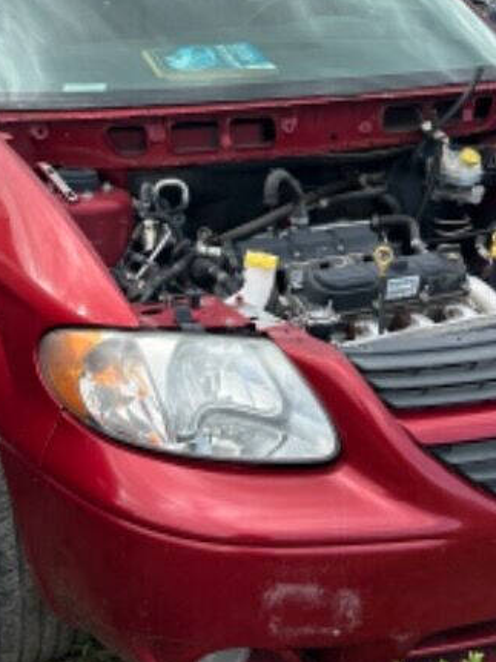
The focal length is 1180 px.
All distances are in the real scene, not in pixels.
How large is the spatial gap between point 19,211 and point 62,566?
67cm

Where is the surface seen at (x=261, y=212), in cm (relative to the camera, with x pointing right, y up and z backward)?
(4, 31, -309)

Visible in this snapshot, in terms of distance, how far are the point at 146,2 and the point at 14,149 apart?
798 mm

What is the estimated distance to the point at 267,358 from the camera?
2.12 meters

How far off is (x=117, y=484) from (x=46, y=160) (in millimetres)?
982

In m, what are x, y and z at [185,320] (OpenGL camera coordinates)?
(-0.12, 0.02, -2.19)

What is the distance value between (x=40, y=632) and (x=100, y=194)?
929 mm

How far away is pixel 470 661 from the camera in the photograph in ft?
6.73

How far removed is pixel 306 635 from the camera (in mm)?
2066

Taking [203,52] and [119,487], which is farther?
[203,52]

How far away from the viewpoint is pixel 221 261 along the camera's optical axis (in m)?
2.74

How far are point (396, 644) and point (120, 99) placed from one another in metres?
1.40

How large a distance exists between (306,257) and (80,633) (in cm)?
96

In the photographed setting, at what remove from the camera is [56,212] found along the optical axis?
2.28 meters

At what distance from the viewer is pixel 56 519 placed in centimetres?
217

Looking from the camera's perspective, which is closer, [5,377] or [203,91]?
[5,377]

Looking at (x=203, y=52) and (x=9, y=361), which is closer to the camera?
(x=9, y=361)

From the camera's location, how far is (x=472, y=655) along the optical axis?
211 centimetres

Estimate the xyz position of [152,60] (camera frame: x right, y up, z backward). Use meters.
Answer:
(-0.24, 0.69, -2.98)

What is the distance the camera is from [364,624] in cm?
207

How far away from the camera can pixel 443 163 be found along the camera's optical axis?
3.08 meters
